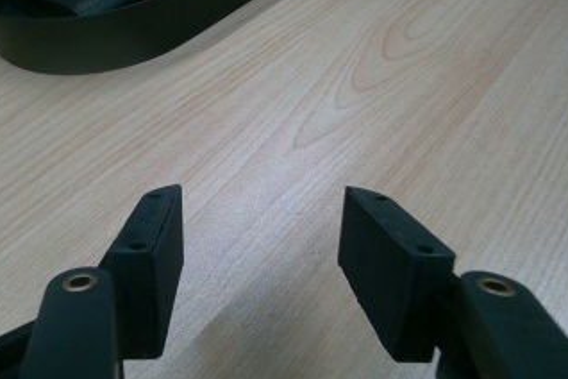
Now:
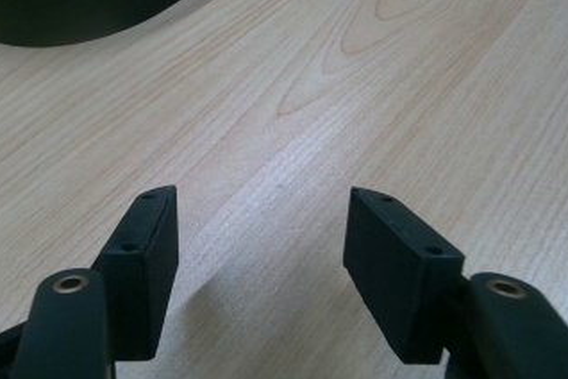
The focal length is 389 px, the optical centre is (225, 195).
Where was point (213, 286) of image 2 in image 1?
[239, 308]
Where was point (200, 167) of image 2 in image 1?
[223, 194]
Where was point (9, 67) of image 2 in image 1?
[36, 93]
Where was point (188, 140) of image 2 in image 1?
[210, 168]
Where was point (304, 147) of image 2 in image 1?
[320, 177]
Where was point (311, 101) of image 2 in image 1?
[325, 134]
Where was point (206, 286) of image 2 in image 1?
[232, 308]
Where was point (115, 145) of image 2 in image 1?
[140, 171]
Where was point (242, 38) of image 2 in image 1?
[258, 72]
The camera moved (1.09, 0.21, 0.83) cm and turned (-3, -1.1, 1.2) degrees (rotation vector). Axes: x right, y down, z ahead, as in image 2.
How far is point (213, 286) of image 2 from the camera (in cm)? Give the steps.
Match in image 1: (239, 308)
Lens distortion: small
Without the rotation = (239, 308) rotated by (3, 1.1, -1.2) degrees = (248, 286)
Disparity in x = 248 − 213 = 35 px
Pixels from centre = 248 − 225 = 23 px
Depth = (focal length × move right − pixels from centre × move ahead) / disparity = (389 × 1.09 − 23 × 0.83) / 35 = (424.01 − 19.09) / 35 = 404.92 / 35 = 11.6 cm
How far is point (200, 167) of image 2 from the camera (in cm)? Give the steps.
Match in image 1: (223, 194)
Lens distortion: small
Without the rotation = (223, 194) rotated by (3, 1.1, -1.2) degrees = (230, 174)
Disparity in x = 230 − 200 = 30 px
Pixels from centre = 230 − 225 = 5 px
Depth = (focal length × move right − pixels from centre × move ahead) / disparity = (389 × 1.09 − 5 × 0.83) / 30 = (424.01 − 4.15) / 30 = 419.86 / 30 = 14.0 cm
